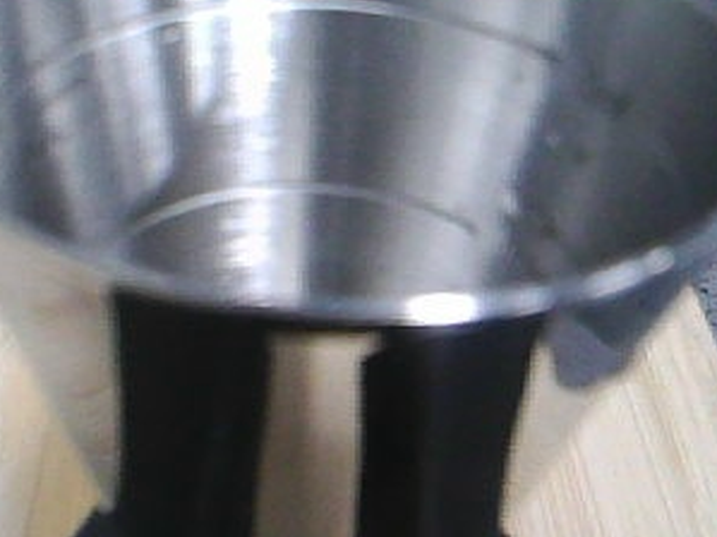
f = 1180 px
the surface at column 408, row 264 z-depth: 11.9 cm
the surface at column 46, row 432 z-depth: 19.7 cm
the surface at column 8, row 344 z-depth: 20.9 cm
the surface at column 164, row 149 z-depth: 10.9 cm
